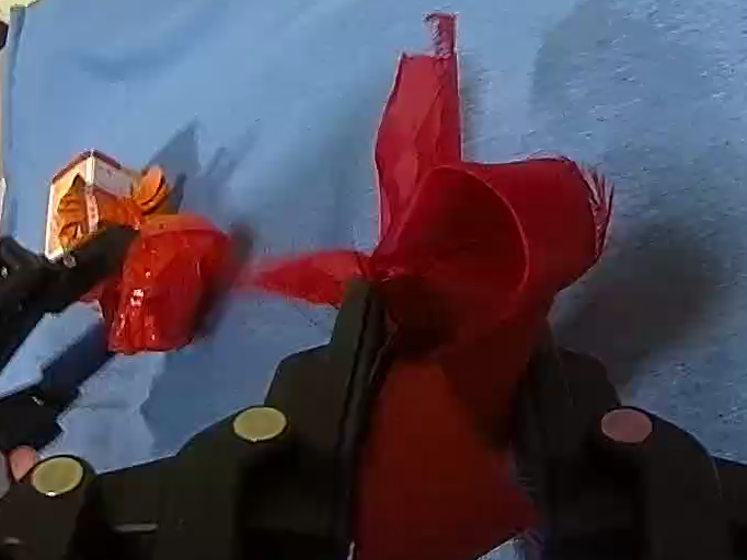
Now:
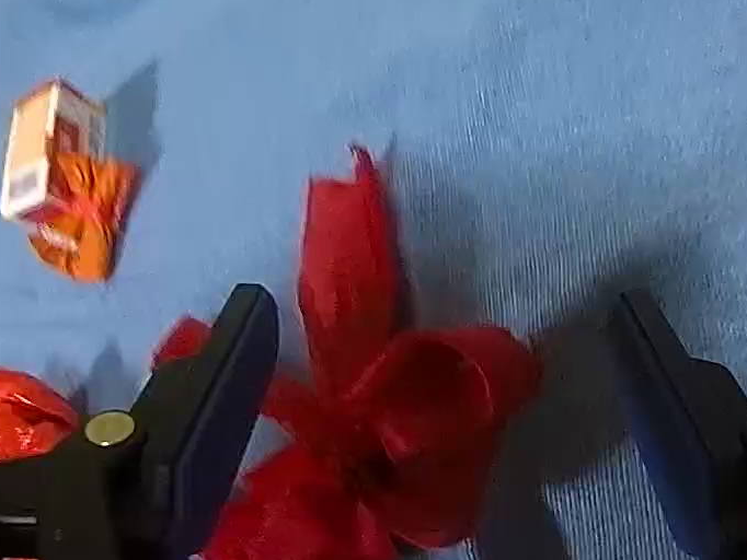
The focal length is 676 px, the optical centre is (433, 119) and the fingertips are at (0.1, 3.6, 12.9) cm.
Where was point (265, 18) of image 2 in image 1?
[306, 79]
